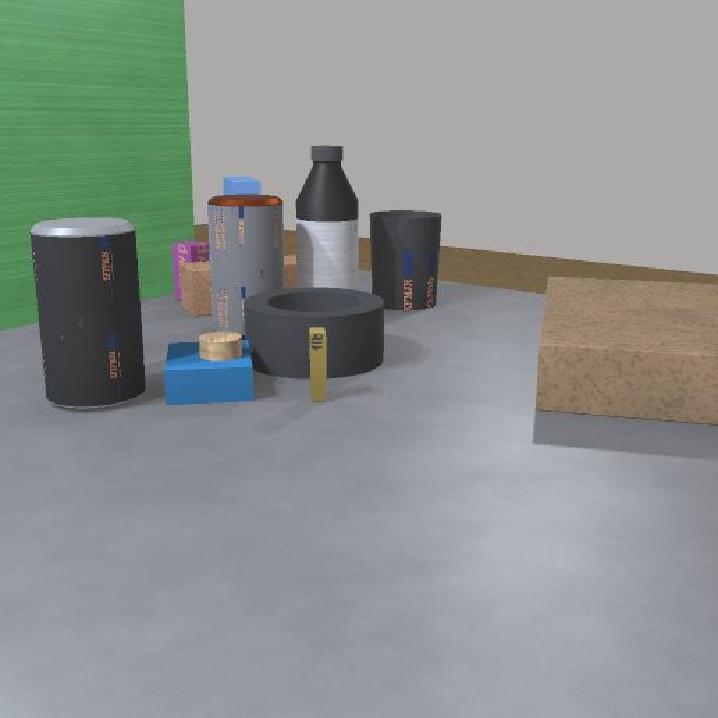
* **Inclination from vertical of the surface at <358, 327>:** 0°
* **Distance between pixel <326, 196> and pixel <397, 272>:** 12.4 cm
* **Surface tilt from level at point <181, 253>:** 90°
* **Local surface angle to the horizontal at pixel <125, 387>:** 90°
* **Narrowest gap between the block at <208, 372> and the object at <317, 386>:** 3.9 cm
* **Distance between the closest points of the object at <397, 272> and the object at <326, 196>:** 3.9 cm
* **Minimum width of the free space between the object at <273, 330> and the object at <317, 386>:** 3.9 cm
